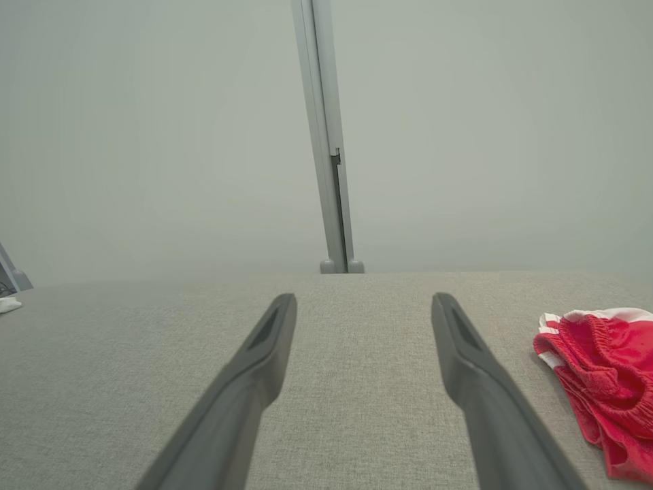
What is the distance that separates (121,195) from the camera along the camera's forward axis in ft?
2.929

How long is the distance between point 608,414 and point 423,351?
0.150 metres

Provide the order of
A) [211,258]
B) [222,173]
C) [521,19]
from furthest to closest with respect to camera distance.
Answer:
[211,258] > [222,173] > [521,19]

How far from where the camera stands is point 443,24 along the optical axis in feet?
1.984

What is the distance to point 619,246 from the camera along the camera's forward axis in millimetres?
679

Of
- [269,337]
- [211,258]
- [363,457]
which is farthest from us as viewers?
[211,258]

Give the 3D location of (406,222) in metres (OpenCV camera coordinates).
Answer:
(0.183, -0.052, 0.767)

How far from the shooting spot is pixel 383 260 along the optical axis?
0.820 m

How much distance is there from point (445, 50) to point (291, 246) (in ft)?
1.731

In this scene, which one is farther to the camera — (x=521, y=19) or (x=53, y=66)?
(x=53, y=66)

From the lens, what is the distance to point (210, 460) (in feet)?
0.185

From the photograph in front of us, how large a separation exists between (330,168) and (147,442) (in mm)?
616

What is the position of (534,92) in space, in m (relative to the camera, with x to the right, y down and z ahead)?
(0.386, -0.286, 0.611)

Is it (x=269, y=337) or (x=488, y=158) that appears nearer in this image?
(x=269, y=337)

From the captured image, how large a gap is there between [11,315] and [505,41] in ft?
3.015

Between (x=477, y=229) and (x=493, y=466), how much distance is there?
2.457ft

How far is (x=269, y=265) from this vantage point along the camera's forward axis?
2.909 feet

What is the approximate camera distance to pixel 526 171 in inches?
26.27

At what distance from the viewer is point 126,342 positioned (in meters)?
0.394

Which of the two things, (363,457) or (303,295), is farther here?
(303,295)

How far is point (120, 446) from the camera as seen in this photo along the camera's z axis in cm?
26.4

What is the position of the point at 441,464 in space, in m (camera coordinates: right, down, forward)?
(0.079, 0.151, 0.212)

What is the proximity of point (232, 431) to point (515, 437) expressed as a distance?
55 mm
